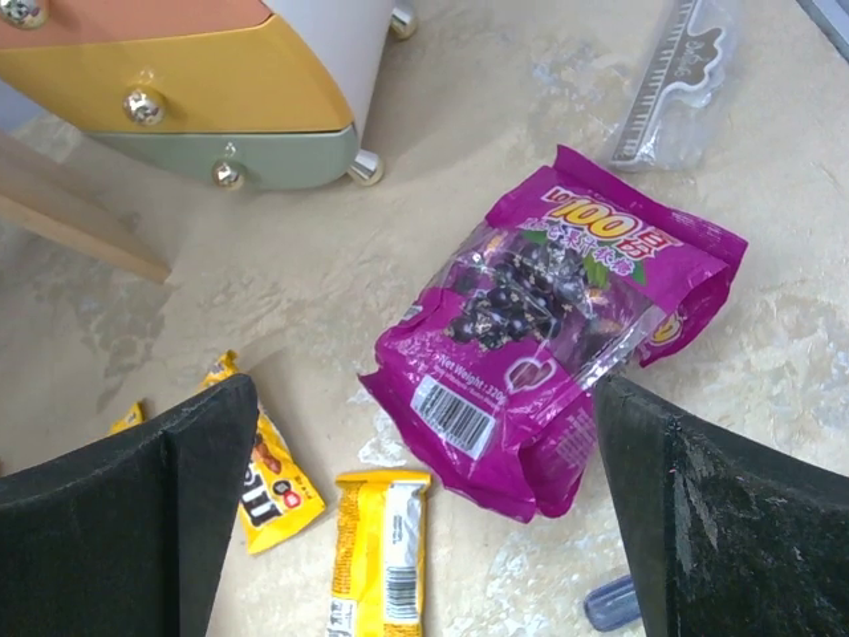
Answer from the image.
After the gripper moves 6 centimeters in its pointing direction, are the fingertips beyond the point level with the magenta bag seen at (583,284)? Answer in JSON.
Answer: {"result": false}
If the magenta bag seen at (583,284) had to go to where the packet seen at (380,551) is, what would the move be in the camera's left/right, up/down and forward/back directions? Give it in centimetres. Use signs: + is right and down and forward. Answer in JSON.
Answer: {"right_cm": -10.3, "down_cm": 15.0, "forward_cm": 5.7}
